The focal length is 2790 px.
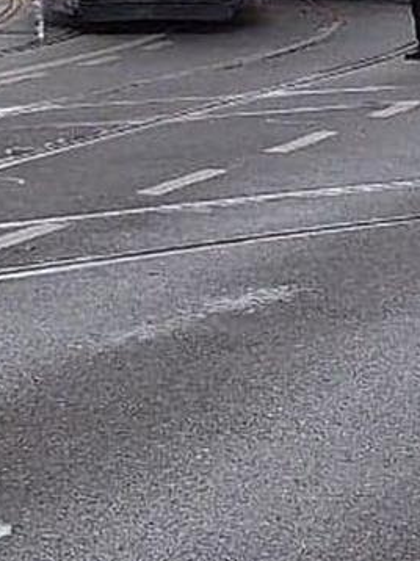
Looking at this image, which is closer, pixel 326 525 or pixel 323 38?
pixel 326 525

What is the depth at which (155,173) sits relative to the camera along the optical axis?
15178 millimetres

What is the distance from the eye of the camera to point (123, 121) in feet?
59.1

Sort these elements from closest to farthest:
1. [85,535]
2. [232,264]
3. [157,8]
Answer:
[85,535]
[232,264]
[157,8]

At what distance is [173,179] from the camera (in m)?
14.9

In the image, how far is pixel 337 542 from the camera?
7212 millimetres

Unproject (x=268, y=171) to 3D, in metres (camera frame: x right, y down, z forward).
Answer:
(0.32, -0.60, 15.24)

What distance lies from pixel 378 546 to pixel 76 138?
32.5ft

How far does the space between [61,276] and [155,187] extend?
10.2ft

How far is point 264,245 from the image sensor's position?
40.9 ft

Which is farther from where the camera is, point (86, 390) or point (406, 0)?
point (406, 0)

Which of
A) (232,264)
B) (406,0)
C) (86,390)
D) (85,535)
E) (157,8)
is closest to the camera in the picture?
(85,535)

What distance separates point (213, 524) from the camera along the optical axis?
7365 millimetres

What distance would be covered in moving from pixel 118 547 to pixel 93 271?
4.56 metres

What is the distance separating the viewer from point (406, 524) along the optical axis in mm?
7425

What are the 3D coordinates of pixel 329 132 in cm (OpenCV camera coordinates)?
(74, -92, 1727)

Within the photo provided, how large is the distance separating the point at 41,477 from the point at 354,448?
3.23 ft

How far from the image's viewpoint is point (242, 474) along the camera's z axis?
7.94 meters

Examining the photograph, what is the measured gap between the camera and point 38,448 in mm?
8207

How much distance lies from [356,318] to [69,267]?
5.51ft

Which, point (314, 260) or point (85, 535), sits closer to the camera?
point (85, 535)

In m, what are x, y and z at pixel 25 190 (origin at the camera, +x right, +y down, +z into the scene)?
(-0.95, -0.47, 14.42)

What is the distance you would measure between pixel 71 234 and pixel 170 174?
241cm
